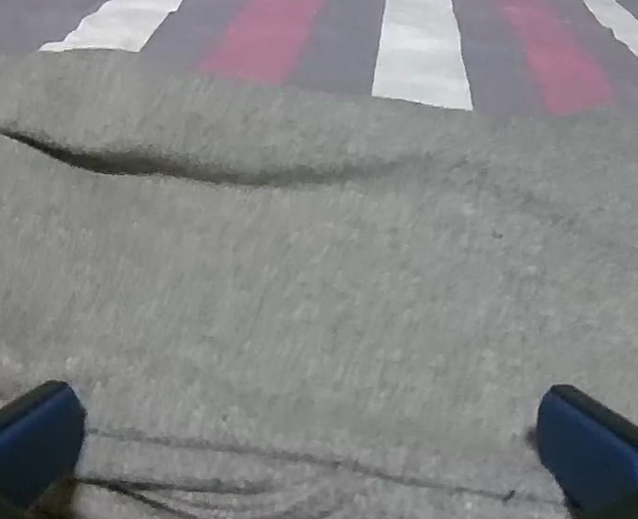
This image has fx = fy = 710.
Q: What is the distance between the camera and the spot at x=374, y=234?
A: About 8.8 inches.
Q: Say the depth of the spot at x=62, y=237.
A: About 7.7 inches.
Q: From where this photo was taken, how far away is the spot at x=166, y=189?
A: About 8.9 inches.
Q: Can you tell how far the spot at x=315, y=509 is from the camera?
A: About 5.2 inches.
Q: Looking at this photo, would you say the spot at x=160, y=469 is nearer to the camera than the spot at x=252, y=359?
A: Yes.
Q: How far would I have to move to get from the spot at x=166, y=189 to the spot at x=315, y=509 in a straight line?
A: About 5.0 inches.
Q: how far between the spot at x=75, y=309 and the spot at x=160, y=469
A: About 2.3 inches.
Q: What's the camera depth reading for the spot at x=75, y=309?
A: About 6.9 inches.
